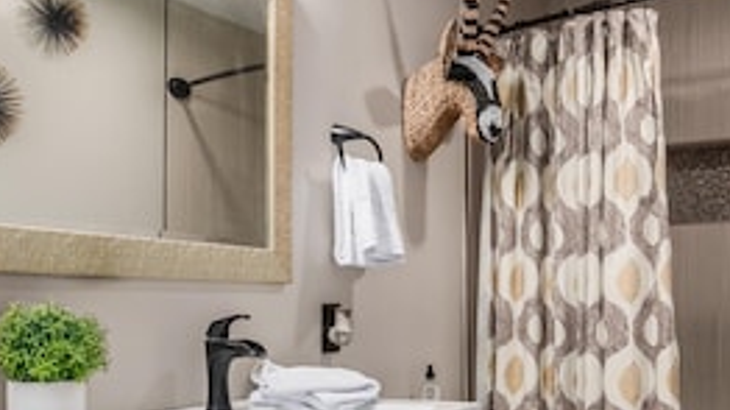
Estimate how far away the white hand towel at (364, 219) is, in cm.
211.5
